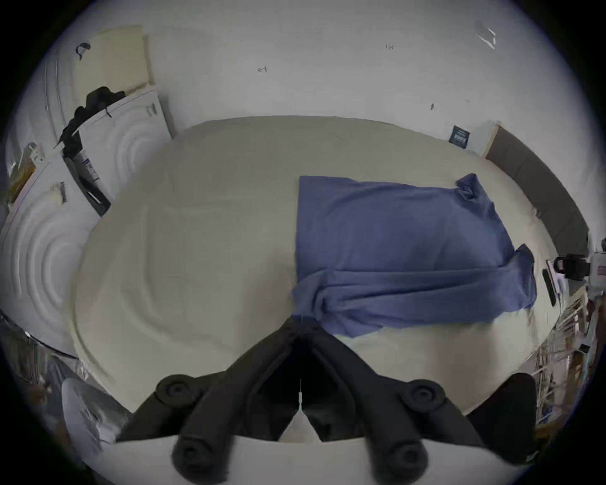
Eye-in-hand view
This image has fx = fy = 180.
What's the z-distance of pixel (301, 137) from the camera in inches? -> Approx. 21.6 in
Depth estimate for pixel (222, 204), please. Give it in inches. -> Approx. 13.0 in
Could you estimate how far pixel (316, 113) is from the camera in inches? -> Approx. 32.3 in
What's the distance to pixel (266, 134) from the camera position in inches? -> Approx. 22.7 in
